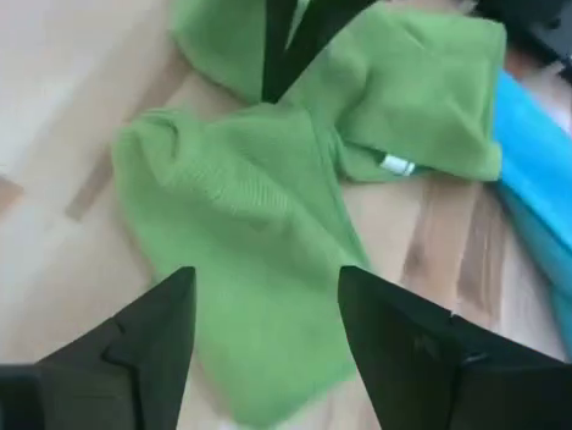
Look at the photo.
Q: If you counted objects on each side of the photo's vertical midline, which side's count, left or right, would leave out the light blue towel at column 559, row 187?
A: Left
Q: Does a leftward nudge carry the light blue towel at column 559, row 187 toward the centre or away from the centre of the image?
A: Toward the centre
